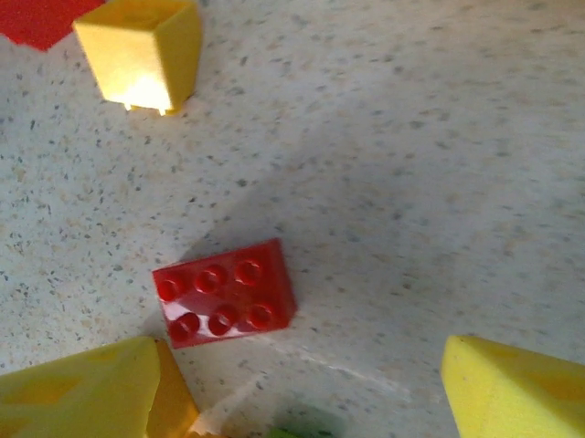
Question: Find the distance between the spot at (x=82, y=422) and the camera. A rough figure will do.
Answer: 6 centimetres

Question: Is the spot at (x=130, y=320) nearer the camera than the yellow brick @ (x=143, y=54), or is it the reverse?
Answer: the yellow brick @ (x=143, y=54)

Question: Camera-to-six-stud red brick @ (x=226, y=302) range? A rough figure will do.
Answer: 13 centimetres

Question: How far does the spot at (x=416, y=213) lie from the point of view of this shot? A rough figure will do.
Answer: 13 centimetres

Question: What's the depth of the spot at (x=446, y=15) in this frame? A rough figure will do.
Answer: 13 centimetres

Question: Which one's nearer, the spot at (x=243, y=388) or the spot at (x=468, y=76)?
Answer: the spot at (x=468, y=76)

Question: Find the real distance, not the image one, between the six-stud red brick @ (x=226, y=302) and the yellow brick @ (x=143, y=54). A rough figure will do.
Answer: 9 centimetres

